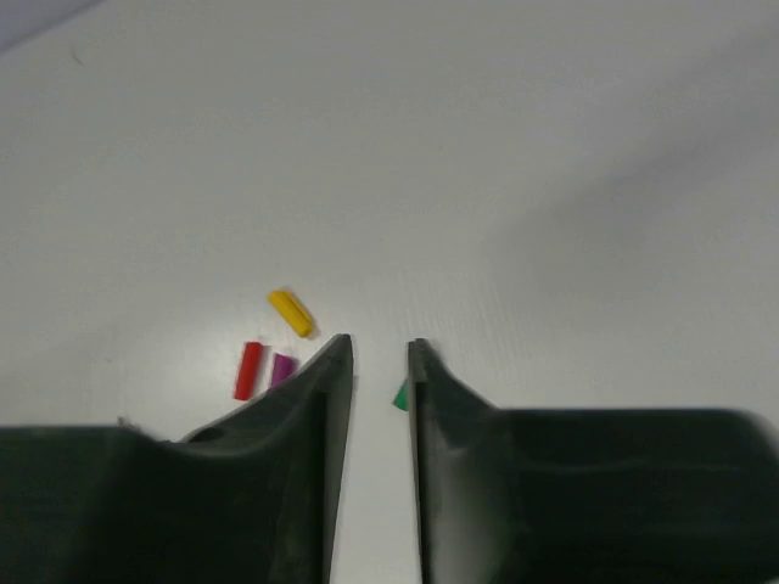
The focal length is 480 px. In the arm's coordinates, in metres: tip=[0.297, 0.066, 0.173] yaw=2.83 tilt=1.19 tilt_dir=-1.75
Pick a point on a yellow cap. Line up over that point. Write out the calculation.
Yellow cap: pixel (285, 303)
Going straight down, the gripper lands at: (473, 387)
Gap right in the image ≈ -0.129 m
Gap up in the image ≈ 0.060 m
Image right, in the arm's axes = (cos(yaw), sin(yaw)) = (cos(2.83), sin(2.83)) = (-0.952, 0.307)
Image up, in the arm's axes = (-sin(yaw), cos(yaw)) = (-0.307, -0.952)
Move = gap right × image right + gap up × image up = -0.129 × (-0.952, 0.307) + 0.060 × (-0.307, -0.952) = (0.104, -0.097) m
Goal = tip + move = (0.297, 0.066) + (0.104, -0.097) = (0.401, -0.031) m
Distance to move = √(0.104² + (-0.097)²) = 0.142 m
Lined up before the move (within 0.02 m)? 0.142 ≥ 0.02, so no
